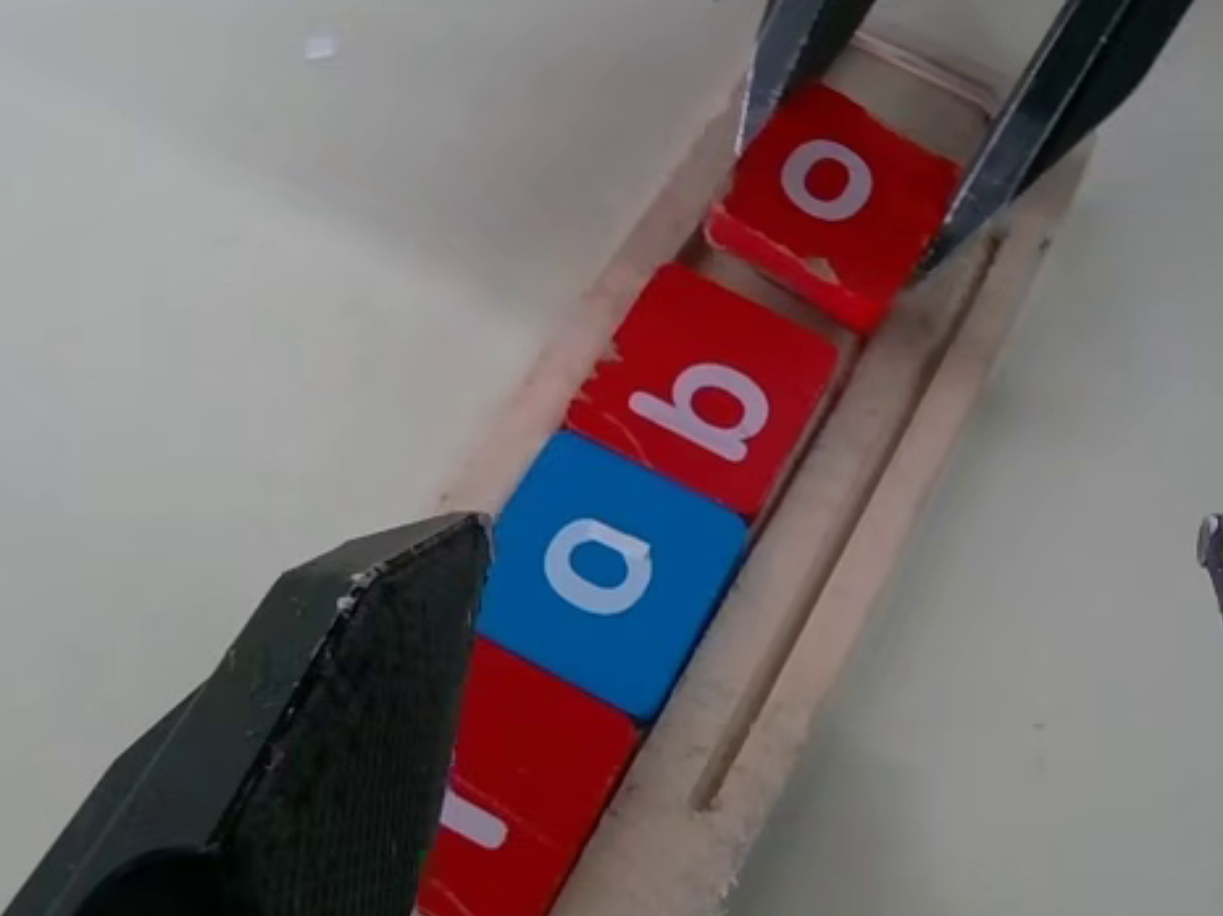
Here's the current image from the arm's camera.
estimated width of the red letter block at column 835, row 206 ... 3.1 cm
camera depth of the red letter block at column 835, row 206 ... 15.7 cm
